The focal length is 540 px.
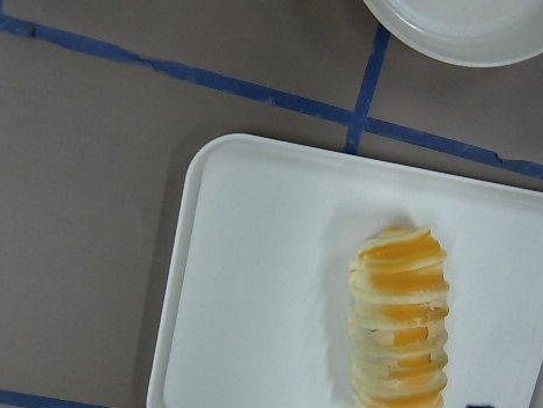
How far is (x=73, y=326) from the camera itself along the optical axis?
359 millimetres

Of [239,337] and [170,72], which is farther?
[239,337]

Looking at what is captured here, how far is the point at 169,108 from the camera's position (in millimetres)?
347

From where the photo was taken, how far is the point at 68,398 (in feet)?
1.202

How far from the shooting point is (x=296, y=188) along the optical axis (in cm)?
36.6

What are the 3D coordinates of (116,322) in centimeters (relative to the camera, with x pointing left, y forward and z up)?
(10.6, 36.3, -8.1)

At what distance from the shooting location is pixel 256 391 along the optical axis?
0.384 meters

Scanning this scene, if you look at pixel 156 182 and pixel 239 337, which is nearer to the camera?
pixel 156 182

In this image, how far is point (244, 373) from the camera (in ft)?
1.250

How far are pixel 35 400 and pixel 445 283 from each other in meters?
0.292

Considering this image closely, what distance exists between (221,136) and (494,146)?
0.194 meters

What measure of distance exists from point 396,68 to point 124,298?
0.241m

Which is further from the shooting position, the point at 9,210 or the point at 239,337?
the point at 239,337

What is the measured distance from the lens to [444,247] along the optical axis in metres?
0.389

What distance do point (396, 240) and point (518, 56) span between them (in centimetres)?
14.3

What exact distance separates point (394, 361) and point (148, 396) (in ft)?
0.560

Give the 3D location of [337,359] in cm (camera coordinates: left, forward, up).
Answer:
(-4.9, 39.1, -11.5)

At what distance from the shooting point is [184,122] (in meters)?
0.350

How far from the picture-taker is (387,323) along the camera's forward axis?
347 mm

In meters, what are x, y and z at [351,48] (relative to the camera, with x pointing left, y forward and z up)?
(-0.053, 0.358, 0.103)

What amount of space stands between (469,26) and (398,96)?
0.065 meters
